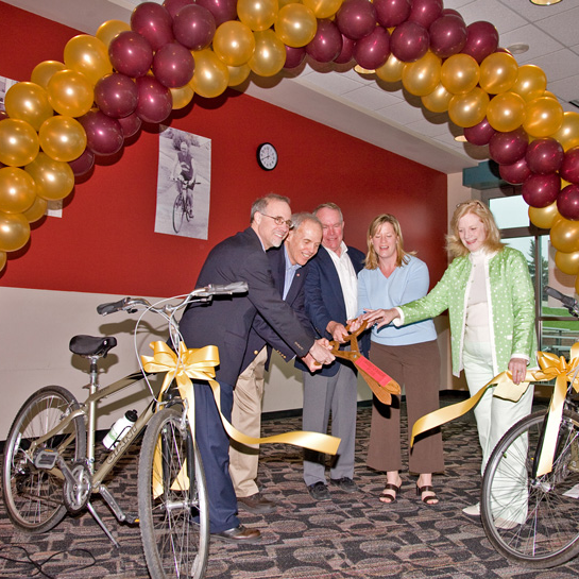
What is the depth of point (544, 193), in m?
3.998
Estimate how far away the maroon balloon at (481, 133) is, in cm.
405.5
